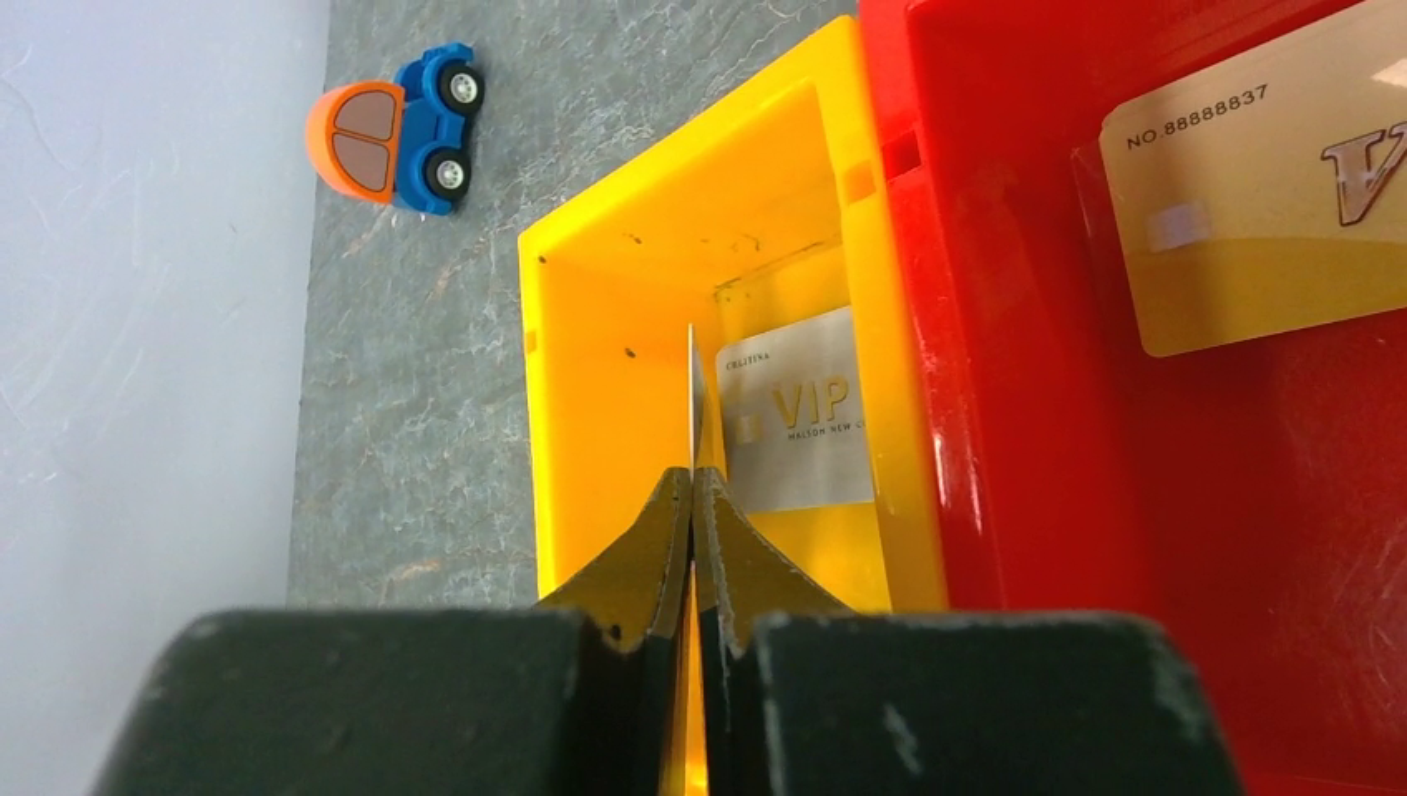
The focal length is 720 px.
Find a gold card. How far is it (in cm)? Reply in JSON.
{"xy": [1261, 208], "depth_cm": 14.0}
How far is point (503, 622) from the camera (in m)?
0.03
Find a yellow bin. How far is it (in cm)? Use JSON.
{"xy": [581, 365], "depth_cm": 21.1}
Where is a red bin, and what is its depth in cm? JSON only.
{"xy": [1062, 548], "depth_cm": 12.7}
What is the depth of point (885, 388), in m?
0.13
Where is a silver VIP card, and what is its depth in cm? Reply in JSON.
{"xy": [800, 417], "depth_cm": 21.5}
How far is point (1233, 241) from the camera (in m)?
0.14
